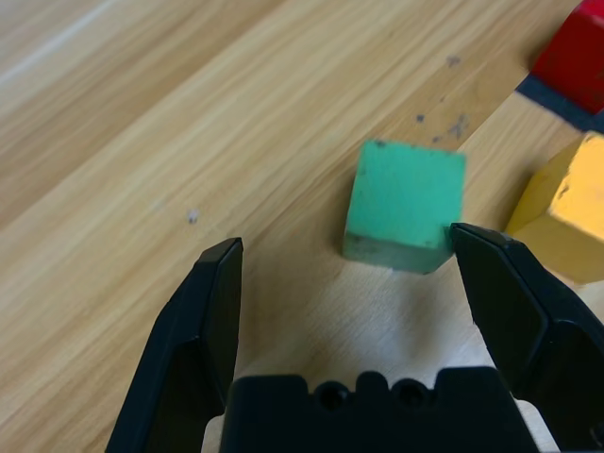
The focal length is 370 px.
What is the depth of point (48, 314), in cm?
17.0
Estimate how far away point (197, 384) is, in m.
0.08
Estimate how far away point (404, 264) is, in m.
0.15
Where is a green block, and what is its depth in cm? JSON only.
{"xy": [406, 202], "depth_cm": 13.2}
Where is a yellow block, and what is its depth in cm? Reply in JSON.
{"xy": [557, 219], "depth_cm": 13.1}
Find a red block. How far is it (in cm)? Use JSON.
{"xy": [569, 66], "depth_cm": 17.7}
